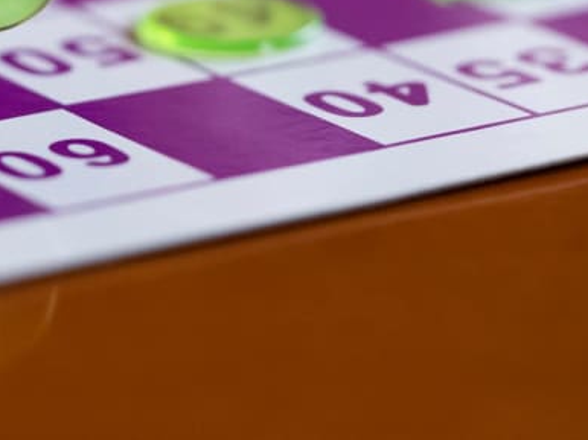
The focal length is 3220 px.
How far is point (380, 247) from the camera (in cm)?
22.7
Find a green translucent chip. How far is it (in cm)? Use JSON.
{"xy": [227, 25], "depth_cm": 27.2}
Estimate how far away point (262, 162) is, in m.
0.240
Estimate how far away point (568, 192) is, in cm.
23.6
